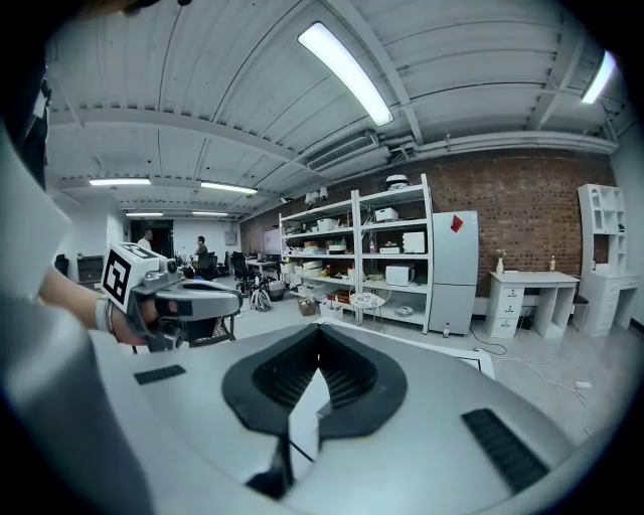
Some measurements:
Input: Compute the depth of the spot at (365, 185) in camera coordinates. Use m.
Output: 2.695 m
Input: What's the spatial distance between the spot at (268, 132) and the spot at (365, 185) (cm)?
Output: 190.6 cm
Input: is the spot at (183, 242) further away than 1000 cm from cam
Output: No
